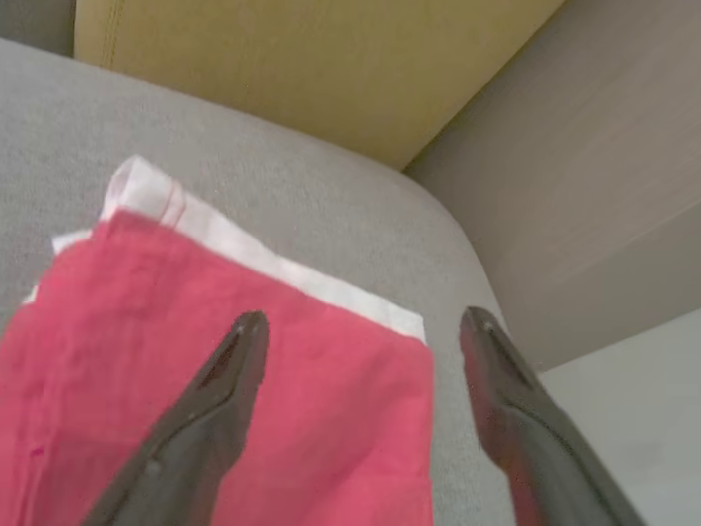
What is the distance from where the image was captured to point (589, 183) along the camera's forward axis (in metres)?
0.367

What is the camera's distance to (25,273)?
17.4cm

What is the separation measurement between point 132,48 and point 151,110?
0.377ft

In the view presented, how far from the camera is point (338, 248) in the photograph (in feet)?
0.906

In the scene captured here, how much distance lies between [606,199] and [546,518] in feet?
1.125

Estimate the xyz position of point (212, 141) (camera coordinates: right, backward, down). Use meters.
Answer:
(-0.077, -0.273, -0.068)

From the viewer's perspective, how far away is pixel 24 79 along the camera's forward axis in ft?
0.746

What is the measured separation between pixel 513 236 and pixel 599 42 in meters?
0.162

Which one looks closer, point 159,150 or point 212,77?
point 159,150

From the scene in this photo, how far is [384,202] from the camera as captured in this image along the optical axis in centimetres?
33.4

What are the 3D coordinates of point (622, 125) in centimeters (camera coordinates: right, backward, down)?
(19.9, -35.0, -10.1)

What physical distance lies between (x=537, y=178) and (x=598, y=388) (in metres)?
0.338

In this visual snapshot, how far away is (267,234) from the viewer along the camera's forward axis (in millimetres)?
254

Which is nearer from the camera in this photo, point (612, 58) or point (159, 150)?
point (159, 150)

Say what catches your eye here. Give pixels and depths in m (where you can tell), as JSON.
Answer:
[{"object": "garment", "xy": [335, 450]}, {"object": "white band", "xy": [257, 250]}, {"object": "yellow back cushion", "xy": [317, 12], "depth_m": 0.315}]

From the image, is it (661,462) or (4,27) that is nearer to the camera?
(4,27)

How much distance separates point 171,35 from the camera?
32.7 centimetres

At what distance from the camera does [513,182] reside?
1.397 ft
